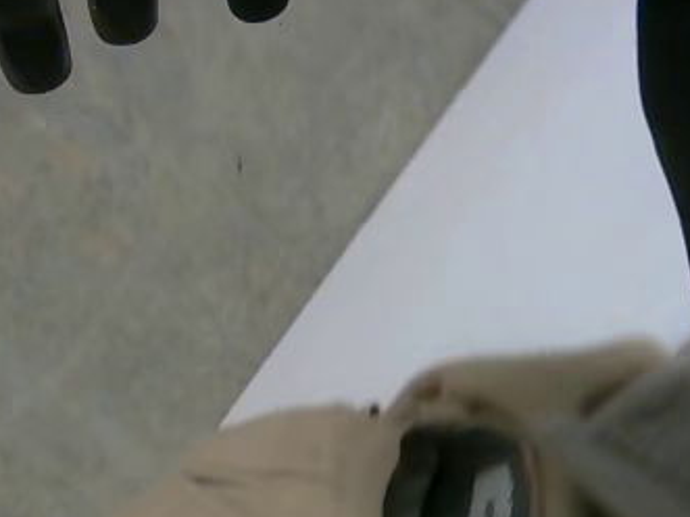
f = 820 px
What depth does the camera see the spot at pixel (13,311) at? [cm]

56.0 cm

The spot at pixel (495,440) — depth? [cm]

24.6 cm

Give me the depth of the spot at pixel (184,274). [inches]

23.3 in

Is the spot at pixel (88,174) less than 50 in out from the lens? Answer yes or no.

yes

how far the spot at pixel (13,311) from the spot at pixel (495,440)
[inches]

16.6 in

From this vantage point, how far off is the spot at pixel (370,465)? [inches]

10.1 in

